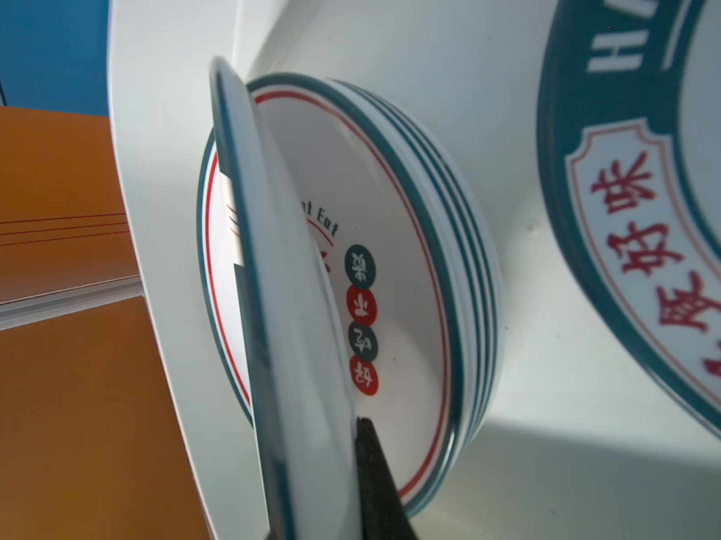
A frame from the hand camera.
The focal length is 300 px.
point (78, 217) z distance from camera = 0.354 meters
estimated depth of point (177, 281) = 0.228 meters
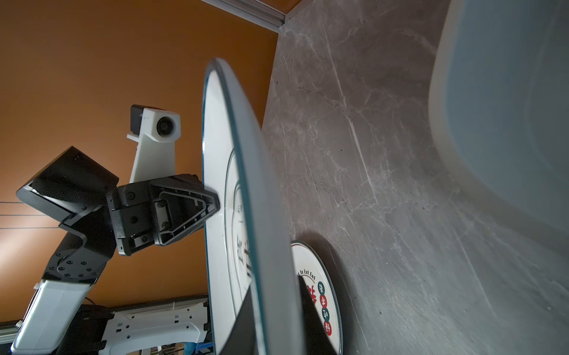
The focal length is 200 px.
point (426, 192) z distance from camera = 0.201 meters
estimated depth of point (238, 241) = 0.173 meters
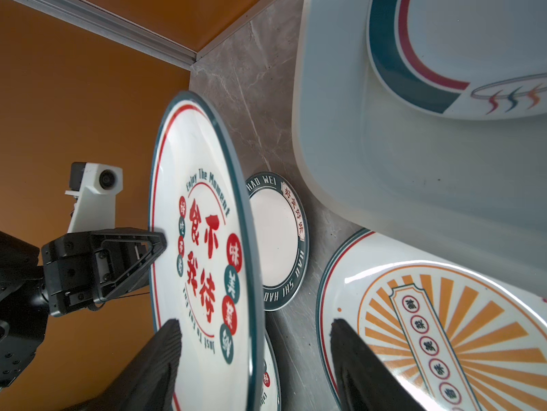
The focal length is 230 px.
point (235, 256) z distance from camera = 0.103 meters
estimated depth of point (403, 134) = 0.203 meters
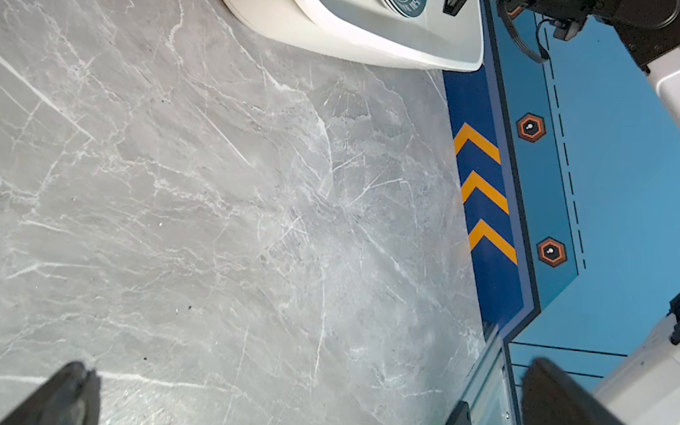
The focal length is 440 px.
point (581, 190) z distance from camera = 0.746 meters
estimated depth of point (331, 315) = 0.430 meters
